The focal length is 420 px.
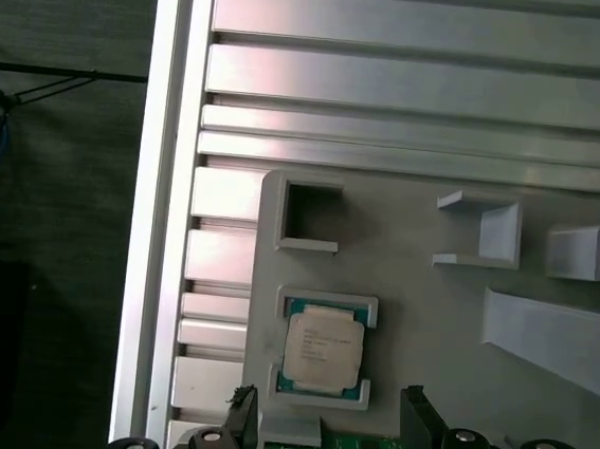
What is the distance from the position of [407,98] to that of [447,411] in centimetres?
19.4

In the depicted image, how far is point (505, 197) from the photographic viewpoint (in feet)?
0.707

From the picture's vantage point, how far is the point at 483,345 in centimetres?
24.9

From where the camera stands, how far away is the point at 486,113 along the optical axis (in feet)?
0.866

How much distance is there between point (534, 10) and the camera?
0.879ft

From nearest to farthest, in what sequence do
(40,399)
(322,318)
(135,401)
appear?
(322,318), (135,401), (40,399)

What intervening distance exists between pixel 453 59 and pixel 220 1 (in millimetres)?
154

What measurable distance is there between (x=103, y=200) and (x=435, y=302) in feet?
3.488

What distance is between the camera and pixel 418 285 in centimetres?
25.2

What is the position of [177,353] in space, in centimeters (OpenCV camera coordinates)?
(-7.7, 8.1, 26.1)

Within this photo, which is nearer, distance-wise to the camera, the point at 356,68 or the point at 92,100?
the point at 356,68

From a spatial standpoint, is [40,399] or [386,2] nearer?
[386,2]

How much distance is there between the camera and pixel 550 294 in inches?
9.90

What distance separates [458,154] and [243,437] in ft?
0.707

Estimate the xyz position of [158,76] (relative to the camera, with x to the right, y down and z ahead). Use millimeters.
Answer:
(-91, -95, 270)

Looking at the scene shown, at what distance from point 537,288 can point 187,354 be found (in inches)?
8.62

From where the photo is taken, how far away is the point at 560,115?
26.3cm

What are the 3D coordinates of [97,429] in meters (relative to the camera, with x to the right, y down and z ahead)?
(-0.528, 0.536, 1.077)

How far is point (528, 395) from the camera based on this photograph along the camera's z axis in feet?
0.812

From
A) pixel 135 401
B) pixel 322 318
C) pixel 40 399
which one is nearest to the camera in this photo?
pixel 322 318

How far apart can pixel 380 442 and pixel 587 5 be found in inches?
11.85

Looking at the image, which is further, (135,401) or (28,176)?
(28,176)

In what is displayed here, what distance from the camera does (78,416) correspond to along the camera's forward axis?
107.9cm
